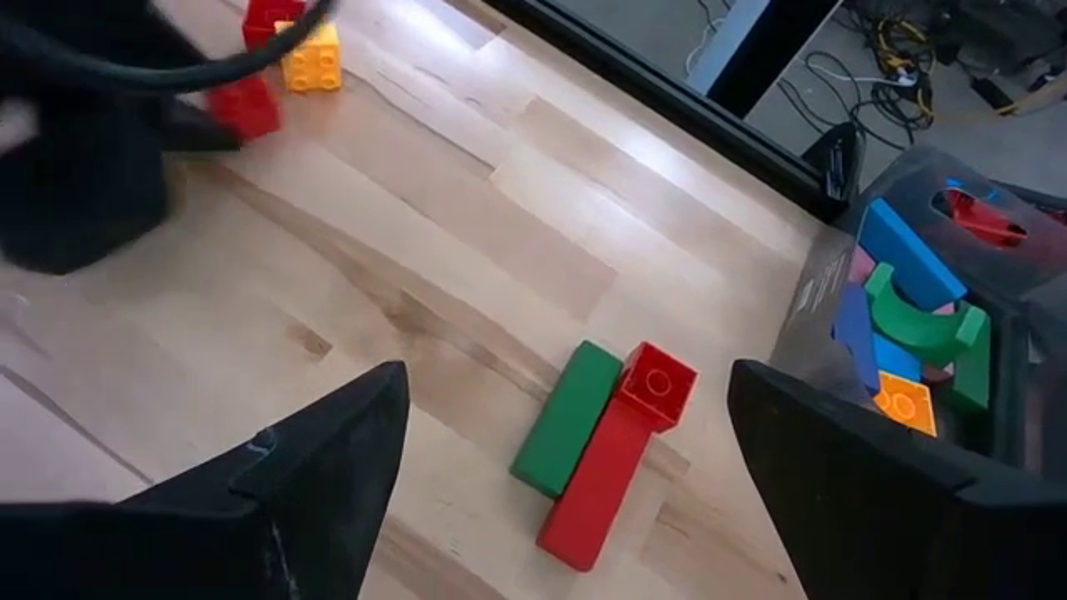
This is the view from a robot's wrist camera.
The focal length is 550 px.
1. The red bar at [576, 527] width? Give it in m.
approximately 0.024 m
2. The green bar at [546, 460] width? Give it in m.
approximately 0.024 m
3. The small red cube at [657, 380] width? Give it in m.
approximately 0.035 m
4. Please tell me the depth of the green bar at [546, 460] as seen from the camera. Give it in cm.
approximately 24.3 cm
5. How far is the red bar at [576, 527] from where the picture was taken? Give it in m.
approximately 0.232 m
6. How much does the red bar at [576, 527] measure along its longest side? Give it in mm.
approximately 75 mm
